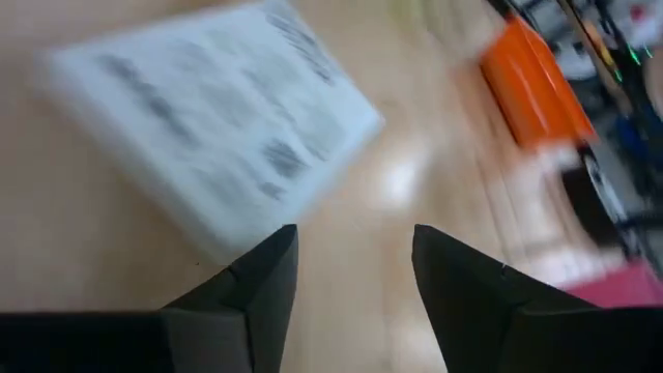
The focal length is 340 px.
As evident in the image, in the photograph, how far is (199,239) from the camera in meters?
0.105

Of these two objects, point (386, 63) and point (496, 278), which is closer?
point (496, 278)

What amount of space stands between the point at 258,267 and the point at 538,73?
37.5 cm

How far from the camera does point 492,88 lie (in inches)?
15.34

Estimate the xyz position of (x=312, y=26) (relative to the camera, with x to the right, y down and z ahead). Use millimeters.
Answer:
(-10, -93, 197)

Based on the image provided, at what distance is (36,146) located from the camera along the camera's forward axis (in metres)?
0.088

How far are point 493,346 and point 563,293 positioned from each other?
1.7 centimetres

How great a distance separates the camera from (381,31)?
260 millimetres

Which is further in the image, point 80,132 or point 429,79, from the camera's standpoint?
point 429,79

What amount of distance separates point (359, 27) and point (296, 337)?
0.207m

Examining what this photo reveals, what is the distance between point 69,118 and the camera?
0.313ft

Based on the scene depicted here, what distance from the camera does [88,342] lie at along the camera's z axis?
0.110 feet

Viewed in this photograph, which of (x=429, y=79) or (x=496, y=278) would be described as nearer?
(x=496, y=278)

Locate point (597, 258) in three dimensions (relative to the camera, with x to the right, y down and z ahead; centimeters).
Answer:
(33.6, 9.3, 41.9)

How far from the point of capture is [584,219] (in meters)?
0.408

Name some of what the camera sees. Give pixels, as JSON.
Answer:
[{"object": "box", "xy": [207, 123]}]

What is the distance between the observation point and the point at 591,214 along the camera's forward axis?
1.316 feet

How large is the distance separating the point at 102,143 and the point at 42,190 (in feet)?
0.066
